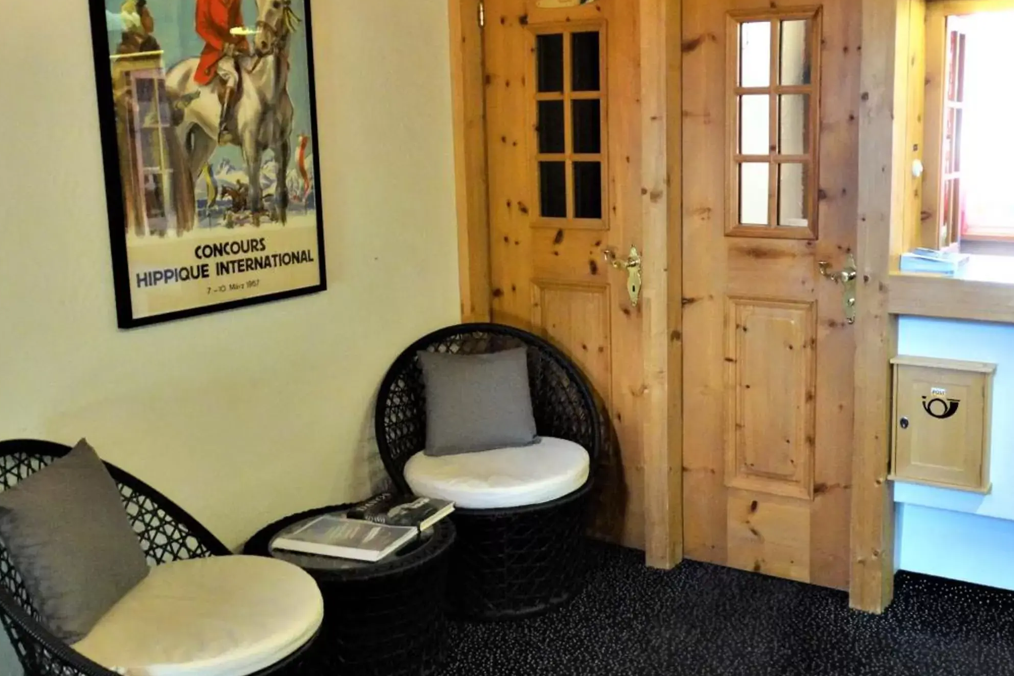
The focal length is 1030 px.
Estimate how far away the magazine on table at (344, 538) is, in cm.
271.3
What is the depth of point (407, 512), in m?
2.857
